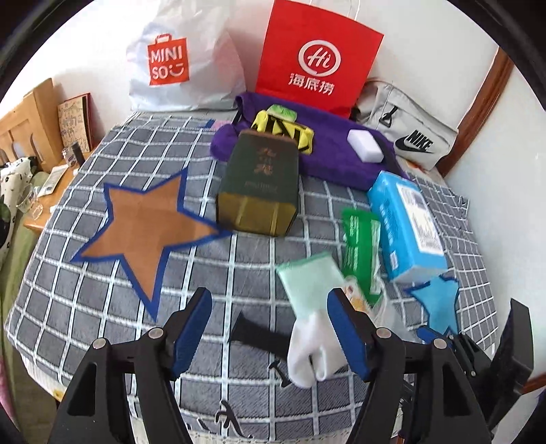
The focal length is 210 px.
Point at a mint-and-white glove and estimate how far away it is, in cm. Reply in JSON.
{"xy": [309, 307], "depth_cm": 19.4}
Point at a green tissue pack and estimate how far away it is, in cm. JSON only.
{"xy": [282, 111], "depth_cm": 36.5}
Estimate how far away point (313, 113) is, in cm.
39.6
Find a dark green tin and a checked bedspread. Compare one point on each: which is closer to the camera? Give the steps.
Dark green tin: at (259, 184), depth ~ 19.6 cm
Checked bedspread: at (102, 307), depth ~ 15.4 cm
Depths: 15.4 < 19.6
Closer to the camera: checked bedspread
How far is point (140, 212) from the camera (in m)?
0.218
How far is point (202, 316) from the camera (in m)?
0.095
